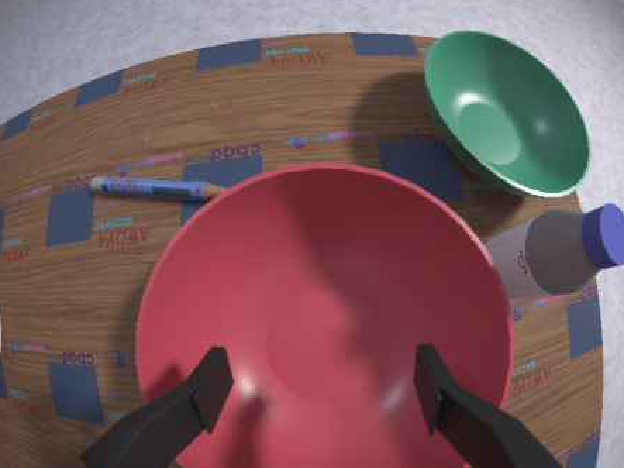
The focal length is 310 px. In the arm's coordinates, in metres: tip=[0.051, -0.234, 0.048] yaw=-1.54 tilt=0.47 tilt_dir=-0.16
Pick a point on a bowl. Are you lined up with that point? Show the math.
Bowl: pixel (324, 340)
Where the gripper would land: (317, 345)
Gap right in the picture: about 0.004 m
Gap up in the picture: about 0.003 m
Picture right, in the arm's axes = (cos(yaw), sin(yaw)) = (cos(-1.54), sin(-1.54)) = (0.031, -1.000)
Picture up, in the arm's axes = (-sin(yaw), cos(yaw)) = (1.000, 0.031)
Move = gap right * picture right + gap up * picture up = 0.004 * (0.031, -1.000) + 0.003 * (1.000, 0.031) = (0.003, -0.004) m
Target = tip + move = (0.051, -0.234) + (0.003, -0.004) = (0.054, -0.238) m
Length of the move = sqrt(0.003^2 + (-0.004)^2) = 0.005 m
Lined up (within 0.02 m)? 0.005 < 0.02, so yes
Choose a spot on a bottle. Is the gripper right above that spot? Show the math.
Bottle: pixel (559, 251)
Where the gripper would land: (317, 345)
Gap right in the picture: about 0.117 m
Gap up in the picture: about 0.042 m
Picture right, in the arm's axes = (cos(yaw), sin(yaw)) = (cos(-1.54), sin(-1.54)) = (0.031, -1.000)
Picture up, in the arm's axes = (-sin(yaw), cos(yaw)) = (1.000, 0.031)
Move = gap right * picture right + gap up * picture up = 0.117 * (0.031, -1.000) + 0.042 * (1.000, 0.031) = (0.046, -0.116) m
Target = tip + move = (0.051, -0.234) + (0.046, -0.116) = (0.097, -0.350) m
Length of the move = sqrt(0.046^2 + (-0.116)^2) = 0.125 m
Lined up (within 0.02 m)? 0.125 >= 0.02, so no
